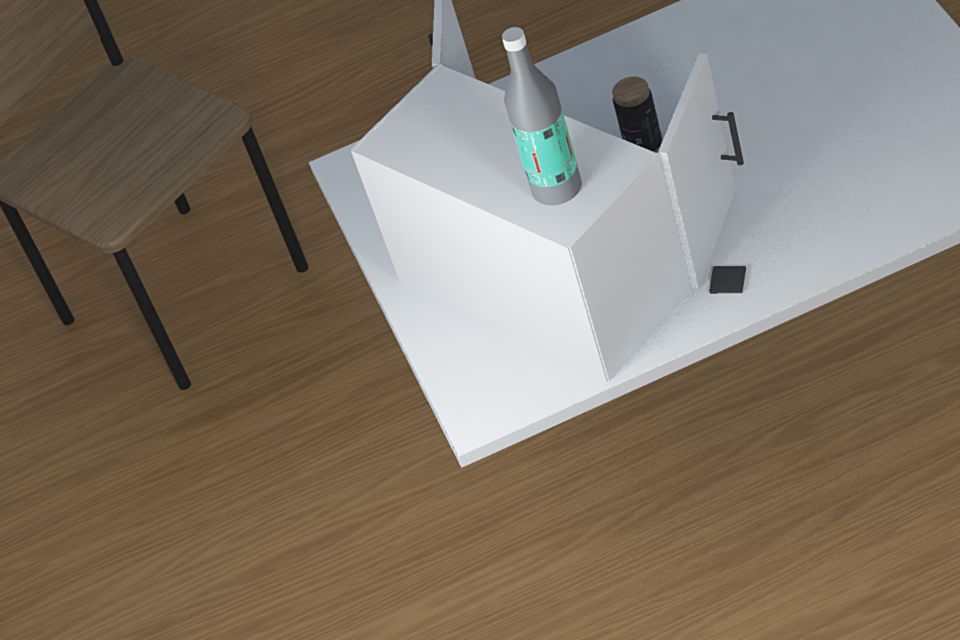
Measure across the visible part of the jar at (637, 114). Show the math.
Physical size ≈ 6.3 cm
Opposite edges: (617, 120), (655, 110)
Size in the image = √((655 - 617)² + (120 - 110)²) = 39 px
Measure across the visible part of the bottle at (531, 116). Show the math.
Physical size ≈ 7.3 cm
Opposite edges: (511, 123), (561, 108)
Size in the image = √((561 - 511)² + (123 - 108)²) = 52 px
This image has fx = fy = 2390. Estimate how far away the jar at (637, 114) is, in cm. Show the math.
Distance = focal length · physical size / size in the image = 2390 · 6.3 / 39 = 386.1 cm
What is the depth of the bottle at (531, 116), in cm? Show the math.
Distance = focal length · physical size / size in the image = 2390 · 7.3 / 52 = 335.5 cm
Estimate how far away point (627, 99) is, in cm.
385.8
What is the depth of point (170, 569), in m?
4.75
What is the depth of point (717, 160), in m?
3.74
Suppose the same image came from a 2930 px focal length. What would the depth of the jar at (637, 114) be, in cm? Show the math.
Distance = focal length · physical size / size in the image = 2930 · 6.3 / 39 = 473.3 cm
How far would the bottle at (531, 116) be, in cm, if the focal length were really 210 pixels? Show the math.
Distance = focal length · physical size / size in the image = 210 · 7.3 / 52 = 29.5 cm
